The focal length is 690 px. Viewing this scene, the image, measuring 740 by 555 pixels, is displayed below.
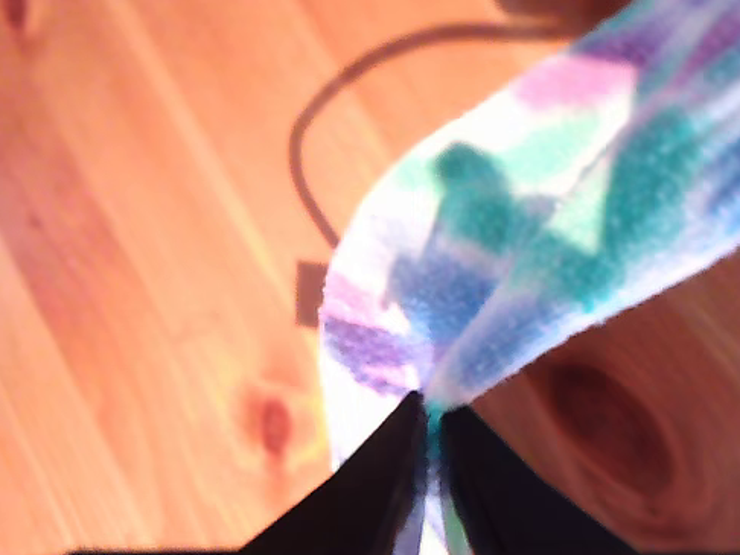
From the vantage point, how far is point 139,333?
22.6 cm

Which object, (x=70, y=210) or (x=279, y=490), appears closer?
(x=279, y=490)

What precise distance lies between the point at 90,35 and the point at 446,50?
0.385ft

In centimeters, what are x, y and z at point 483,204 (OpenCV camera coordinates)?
(2.7, -1.7, 16.1)

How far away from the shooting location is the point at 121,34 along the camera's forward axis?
0.693ft

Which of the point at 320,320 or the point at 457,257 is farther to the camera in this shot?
the point at 320,320

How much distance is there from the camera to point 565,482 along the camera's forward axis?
16.5 centimetres

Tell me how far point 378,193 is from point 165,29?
84 millimetres

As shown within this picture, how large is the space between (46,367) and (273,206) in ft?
0.37

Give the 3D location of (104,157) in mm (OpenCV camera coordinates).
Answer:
(-82, -37, 222)

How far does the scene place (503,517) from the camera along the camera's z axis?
85 millimetres

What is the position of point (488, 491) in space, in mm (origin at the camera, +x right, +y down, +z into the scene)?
(16, 28, 91)

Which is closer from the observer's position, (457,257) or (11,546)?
(457,257)

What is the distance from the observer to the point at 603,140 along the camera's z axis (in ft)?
0.50

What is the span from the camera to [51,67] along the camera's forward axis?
227 millimetres

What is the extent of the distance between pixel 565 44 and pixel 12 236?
0.19 meters

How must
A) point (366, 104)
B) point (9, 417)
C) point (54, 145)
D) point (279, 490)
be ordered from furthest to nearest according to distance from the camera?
point (9, 417), point (54, 145), point (279, 490), point (366, 104)

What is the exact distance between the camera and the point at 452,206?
0.16 meters

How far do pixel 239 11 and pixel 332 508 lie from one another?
147 mm

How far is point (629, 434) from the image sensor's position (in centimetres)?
15.6

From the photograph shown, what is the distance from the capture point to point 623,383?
0.509 ft

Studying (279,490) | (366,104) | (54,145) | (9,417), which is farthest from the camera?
(9,417)

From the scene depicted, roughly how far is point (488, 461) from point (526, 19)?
103 mm
